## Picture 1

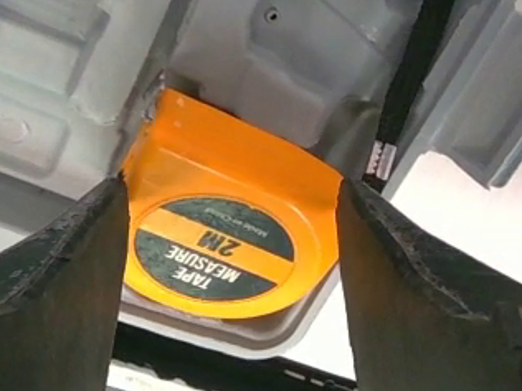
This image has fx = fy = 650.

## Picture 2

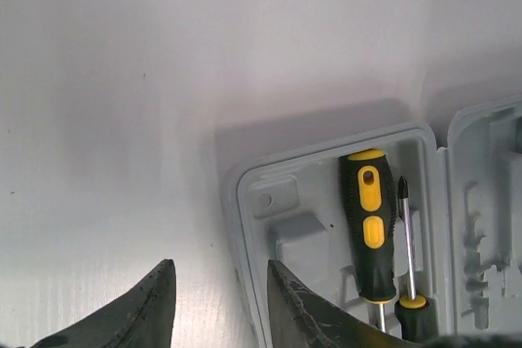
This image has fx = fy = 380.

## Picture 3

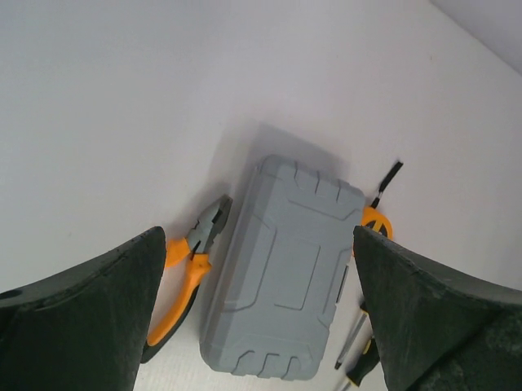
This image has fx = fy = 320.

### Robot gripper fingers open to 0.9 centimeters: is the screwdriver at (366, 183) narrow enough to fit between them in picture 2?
nope

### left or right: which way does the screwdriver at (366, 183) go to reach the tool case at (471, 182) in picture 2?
right

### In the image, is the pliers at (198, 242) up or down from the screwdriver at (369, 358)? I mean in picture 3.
up

